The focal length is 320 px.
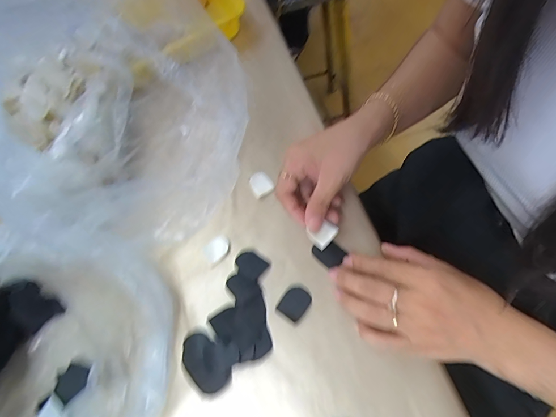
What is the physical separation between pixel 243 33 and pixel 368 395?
0.52 meters

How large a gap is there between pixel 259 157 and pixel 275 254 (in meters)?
0.13

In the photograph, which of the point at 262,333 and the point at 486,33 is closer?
the point at 486,33

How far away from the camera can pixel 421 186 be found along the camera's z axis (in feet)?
1.47

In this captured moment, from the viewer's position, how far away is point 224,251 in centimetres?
34.6

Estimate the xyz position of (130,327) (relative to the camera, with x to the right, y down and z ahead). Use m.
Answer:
(-0.146, 0.119, 0.320)

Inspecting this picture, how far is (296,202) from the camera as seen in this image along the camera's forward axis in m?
0.31

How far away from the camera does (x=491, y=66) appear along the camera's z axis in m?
0.21

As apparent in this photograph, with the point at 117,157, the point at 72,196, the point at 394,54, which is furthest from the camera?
the point at 394,54

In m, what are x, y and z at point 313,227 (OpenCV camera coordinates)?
(0.033, 0.018, 0.301)

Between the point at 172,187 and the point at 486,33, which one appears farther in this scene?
the point at 172,187

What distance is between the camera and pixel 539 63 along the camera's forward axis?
189 millimetres

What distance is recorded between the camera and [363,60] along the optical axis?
2.02 metres

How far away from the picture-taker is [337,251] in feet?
1.09

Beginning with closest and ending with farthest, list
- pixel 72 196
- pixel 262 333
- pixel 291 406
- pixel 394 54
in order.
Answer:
pixel 291 406 < pixel 262 333 < pixel 72 196 < pixel 394 54

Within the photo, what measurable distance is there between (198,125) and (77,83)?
164 mm

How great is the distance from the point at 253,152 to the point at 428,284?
0.815 ft

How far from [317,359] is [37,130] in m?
0.42

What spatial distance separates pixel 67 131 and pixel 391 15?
2.23m

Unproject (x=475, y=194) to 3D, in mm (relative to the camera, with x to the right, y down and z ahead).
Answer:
(233, -16, 379)

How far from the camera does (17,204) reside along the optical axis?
32.0cm

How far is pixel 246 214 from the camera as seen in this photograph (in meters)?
0.37

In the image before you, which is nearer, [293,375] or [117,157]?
[293,375]
